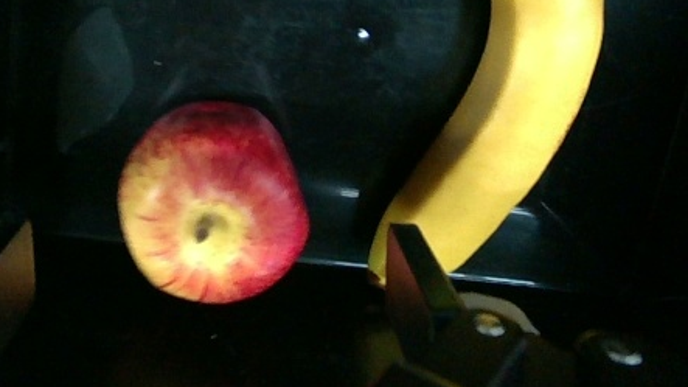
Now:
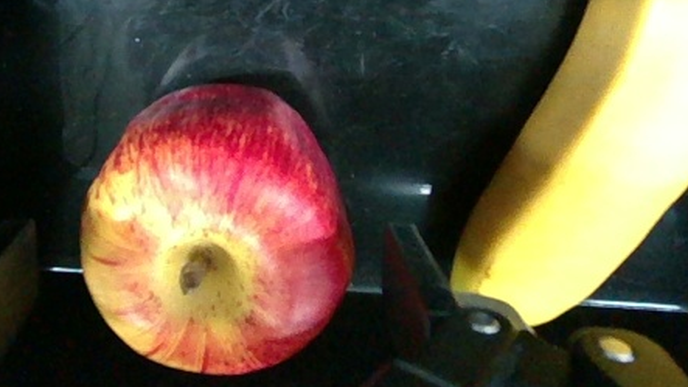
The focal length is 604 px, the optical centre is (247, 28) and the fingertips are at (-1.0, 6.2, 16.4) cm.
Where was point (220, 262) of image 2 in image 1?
[221, 223]
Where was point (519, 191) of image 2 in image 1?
[425, 190]
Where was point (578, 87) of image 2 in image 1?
[467, 121]
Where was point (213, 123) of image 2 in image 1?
[224, 129]
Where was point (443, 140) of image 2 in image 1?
[373, 153]
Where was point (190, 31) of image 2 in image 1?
[196, 60]
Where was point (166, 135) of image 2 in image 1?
[194, 136]
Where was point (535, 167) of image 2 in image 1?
[435, 174]
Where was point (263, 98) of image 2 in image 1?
[253, 114]
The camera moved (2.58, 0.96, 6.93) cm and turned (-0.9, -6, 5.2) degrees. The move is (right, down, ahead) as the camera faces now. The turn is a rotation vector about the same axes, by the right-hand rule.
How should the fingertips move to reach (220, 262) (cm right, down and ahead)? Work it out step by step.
In image 1: (221, 223)
Lens distortion: small
With the camera's turn undone = (221, 223) rotated by (0.9, 6, -5.2) degrees = (302, 212)
Disparity in x = 302 − 220 = 82 px
Pixels from centre = 302 − 247 = 55 px
Depth = (focal length × move right − pixels from centre × move ahead) / disparity = (604 × 2.58 − 55 × 6.93) / 82 = (1558.32 − 381.15) / 82 = 1177.17 / 82 = 14.4 cm
Right of the camera = (x − centre x) × depth / focal length = (220 − 247) × 14.4 / 604 = -0.6 cm
Down from the camera = (y − centre y) × depth / focal length = (262 − 28) × 14.4 / 604 = 5.6 cm
Offset = (right, down, depth) − fingertips = (-0.6, 5.6, 14.4) − (-1.0, 6.2, 16.4) = (0.4, -0.6, -2.0) cm
Would closing now pinch that exact spot? yes
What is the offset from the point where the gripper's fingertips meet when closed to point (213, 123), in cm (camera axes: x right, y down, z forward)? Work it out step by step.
In image 1: (224, 129)
Lens distortion: small
With the camera's turn undone = (224, 129) rotated by (0.9, 6, -5.2) degrees = (296, 118)
Disparity in x = 296 − 213 = 83 px
Pixels from centre = 296 − 247 = 49 px
Depth = (focal length × move right − pixels from centre × move ahead) / disparity = (604 × 2.58 − 49 × 6.93) / 83 = (1558.32 − 339.57) / 83 = 1218.75 / 83 = 14.7 cm
Right of the camera = (x − centre x) × depth / focal length = (213 − 247) × 14.7 / 604 = -0.8 cm
Down from the camera = (y − centre y) × depth / focal length = (123 − 28) × 14.7 / 604 = 2.3 cm
Offset = (right, down, depth) − fingertips = (-0.8, 2.3, 14.7) − (-1.0, 6.2, 16.4) = (0.2, -3.9, -1.7) cm
Would closing now pinch that exact spot? no
